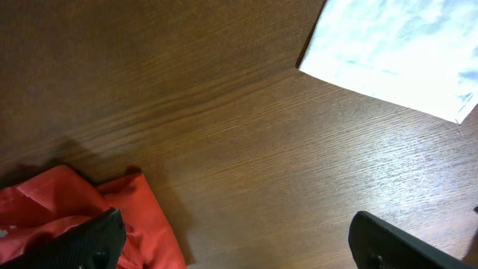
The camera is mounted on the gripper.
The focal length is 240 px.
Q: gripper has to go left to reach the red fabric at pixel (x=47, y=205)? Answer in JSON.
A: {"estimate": true}
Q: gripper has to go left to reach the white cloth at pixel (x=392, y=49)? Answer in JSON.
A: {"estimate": false}
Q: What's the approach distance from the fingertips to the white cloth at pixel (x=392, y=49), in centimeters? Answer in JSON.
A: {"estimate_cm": 17.1}
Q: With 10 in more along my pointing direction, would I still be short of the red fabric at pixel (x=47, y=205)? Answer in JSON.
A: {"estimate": false}
